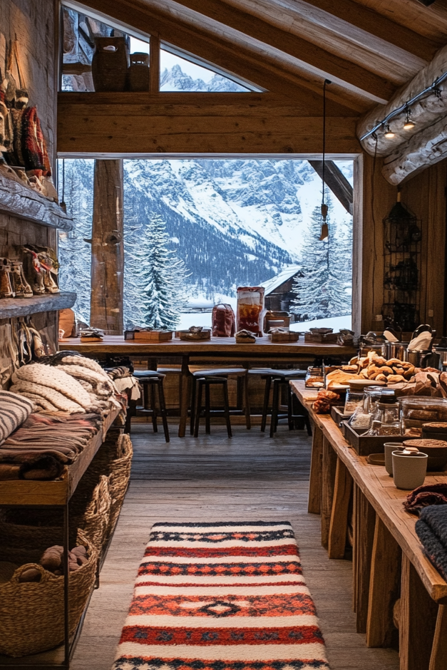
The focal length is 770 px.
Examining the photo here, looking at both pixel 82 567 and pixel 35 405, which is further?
pixel 35 405

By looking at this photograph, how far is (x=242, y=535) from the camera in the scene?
4399mm

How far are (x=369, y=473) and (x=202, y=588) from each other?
1.45 meters

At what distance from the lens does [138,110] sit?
725 cm

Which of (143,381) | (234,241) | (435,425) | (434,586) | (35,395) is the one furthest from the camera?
(234,241)

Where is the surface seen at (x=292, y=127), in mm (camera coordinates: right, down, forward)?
(651, -1958, 7194)

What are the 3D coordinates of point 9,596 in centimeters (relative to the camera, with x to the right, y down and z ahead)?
(-78, 96, 285)

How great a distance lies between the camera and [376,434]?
2830 millimetres

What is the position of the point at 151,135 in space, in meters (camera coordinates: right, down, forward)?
(-0.68, -1.90, 7.25)

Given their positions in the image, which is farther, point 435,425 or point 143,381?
point 143,381

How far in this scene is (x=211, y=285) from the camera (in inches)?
347

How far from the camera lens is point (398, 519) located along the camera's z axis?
2044mm

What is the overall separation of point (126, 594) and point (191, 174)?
5.95m

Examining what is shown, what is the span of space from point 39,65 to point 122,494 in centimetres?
316

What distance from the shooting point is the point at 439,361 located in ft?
12.1

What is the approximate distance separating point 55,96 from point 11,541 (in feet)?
13.7

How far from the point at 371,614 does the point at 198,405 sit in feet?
14.0

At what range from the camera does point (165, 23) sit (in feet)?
23.6

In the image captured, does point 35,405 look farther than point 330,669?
Yes

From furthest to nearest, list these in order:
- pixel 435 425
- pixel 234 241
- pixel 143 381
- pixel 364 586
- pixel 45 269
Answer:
pixel 234 241, pixel 143 381, pixel 45 269, pixel 364 586, pixel 435 425

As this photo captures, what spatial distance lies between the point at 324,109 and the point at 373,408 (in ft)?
15.8

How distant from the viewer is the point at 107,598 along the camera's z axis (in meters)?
3.56

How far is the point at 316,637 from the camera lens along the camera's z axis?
3.15 meters
